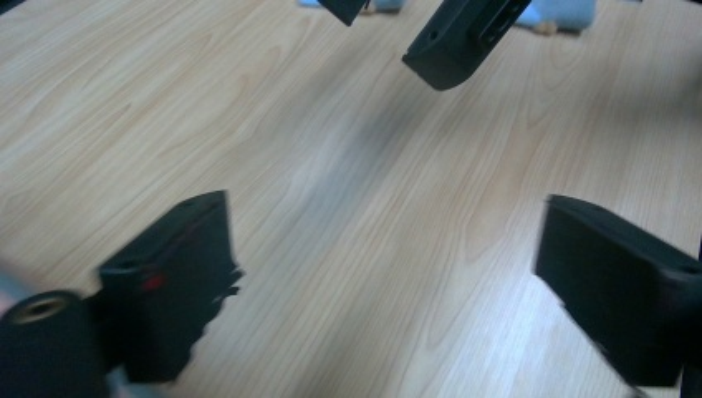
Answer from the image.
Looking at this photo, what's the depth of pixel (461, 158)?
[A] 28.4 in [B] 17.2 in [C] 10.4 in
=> [C] 10.4 in
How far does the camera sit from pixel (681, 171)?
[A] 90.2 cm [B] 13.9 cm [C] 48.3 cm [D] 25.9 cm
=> [D] 25.9 cm
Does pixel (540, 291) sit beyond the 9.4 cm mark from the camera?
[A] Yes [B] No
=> [A] Yes
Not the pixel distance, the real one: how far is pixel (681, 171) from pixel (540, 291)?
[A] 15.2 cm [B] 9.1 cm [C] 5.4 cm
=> [A] 15.2 cm
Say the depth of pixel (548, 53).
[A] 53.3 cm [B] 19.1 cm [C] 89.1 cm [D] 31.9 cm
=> [D] 31.9 cm
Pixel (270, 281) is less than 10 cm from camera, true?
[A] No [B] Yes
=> [A] No
